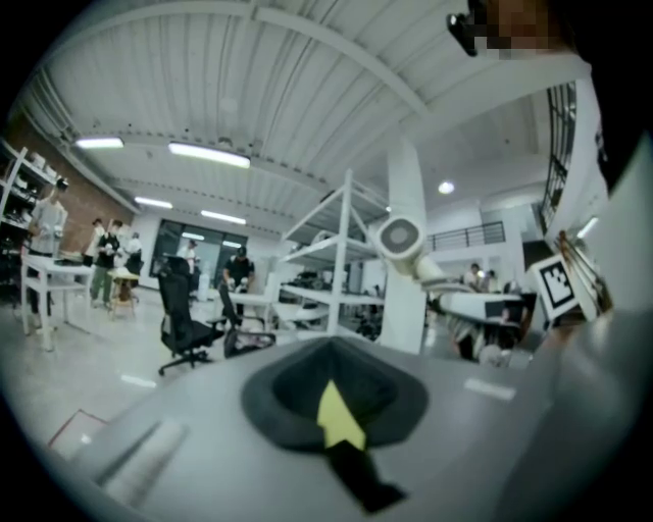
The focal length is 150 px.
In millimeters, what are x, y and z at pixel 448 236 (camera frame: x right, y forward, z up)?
(5335, 5782, 1122)

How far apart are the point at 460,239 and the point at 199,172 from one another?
8.84 meters

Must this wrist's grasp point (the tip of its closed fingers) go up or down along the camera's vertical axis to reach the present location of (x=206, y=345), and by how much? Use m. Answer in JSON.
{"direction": "down", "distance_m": 0.731}

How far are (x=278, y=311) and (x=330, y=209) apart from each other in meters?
1.60

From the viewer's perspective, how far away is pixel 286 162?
2.21 m

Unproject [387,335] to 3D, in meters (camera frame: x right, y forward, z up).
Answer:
(0.449, 1.063, -0.570)

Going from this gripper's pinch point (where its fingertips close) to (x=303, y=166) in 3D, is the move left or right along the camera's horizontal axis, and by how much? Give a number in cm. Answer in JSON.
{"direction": "left", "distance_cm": 41.4}

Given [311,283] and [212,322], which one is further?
[311,283]

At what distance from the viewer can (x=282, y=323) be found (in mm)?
2880

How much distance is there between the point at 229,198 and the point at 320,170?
2.68 metres

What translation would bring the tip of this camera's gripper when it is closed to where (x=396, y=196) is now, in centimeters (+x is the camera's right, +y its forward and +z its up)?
(59.5, 112.8, 62.9)

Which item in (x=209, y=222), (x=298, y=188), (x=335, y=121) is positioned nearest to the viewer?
(x=335, y=121)

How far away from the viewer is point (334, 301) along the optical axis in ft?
3.15

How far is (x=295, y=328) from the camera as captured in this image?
1371 millimetres

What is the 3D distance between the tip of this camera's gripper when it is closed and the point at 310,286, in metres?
2.00

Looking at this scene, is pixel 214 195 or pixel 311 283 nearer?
pixel 311 283

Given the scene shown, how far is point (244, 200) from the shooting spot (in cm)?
355.7

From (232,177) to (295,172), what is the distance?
4.756 feet

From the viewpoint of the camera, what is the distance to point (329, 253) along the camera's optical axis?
1621 millimetres

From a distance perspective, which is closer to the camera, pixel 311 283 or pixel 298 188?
pixel 311 283

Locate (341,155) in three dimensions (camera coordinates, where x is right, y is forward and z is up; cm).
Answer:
(19.2, 198.8, 155.0)

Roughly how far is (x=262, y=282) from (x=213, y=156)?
455.9 cm

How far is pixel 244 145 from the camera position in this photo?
1.82 metres

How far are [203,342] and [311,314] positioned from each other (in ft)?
3.59

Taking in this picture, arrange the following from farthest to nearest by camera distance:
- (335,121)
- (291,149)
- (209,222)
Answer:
(209,222) → (291,149) → (335,121)

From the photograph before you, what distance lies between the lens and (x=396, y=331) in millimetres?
1013

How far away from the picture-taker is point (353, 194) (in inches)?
47.49
